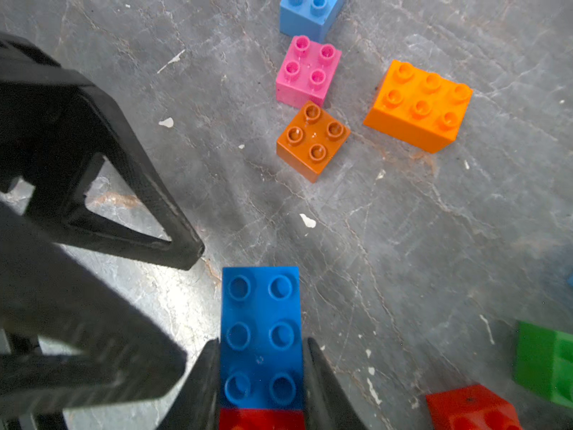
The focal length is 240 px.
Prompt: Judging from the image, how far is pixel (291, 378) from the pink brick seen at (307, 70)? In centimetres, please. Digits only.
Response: 15.1

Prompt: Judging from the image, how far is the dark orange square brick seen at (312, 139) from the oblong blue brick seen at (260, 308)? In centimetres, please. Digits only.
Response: 9.4

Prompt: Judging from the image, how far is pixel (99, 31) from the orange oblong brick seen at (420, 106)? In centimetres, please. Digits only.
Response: 23.1

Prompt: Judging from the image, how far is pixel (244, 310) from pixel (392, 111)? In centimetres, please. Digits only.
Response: 13.1

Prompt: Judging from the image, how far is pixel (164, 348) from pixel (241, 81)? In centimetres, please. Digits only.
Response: 16.1

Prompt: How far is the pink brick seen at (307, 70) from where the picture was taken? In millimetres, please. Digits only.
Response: 149

